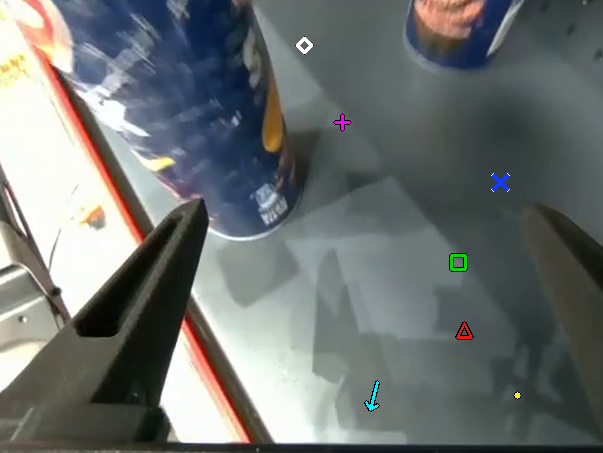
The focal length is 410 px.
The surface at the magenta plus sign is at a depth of 27.8cm.
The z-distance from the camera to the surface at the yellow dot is 20.8cm.
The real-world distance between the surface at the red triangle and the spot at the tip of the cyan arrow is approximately 6.8cm.
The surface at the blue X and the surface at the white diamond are 17.1cm apart.
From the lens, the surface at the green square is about 23.6cm away.
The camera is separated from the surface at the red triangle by 22.2cm.
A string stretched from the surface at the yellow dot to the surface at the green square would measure 7.7cm.
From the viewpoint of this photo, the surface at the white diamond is 30.4cm away.
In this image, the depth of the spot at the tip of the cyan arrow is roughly 21.5cm.
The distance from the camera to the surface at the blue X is 24.9cm.
